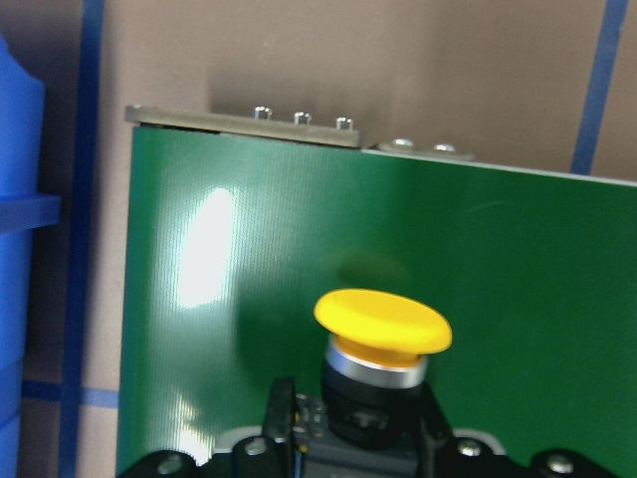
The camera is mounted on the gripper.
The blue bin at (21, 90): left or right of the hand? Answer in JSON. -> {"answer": "left"}
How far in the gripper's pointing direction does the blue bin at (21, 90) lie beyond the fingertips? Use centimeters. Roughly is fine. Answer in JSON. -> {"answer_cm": 4}
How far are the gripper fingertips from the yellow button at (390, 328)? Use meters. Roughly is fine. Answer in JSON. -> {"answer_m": 0.04}
